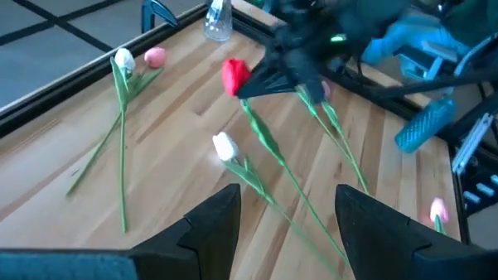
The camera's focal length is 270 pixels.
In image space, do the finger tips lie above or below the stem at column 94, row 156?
below

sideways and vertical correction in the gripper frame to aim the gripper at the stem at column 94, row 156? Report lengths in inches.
left 10.2 in and down 3.3 in

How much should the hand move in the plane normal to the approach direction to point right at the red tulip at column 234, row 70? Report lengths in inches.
left 2.0 in and up 1.4 in

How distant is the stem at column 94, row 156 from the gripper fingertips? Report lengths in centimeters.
around 37.6 cm

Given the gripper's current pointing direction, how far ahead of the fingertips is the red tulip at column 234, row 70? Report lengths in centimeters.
around 25.5 cm

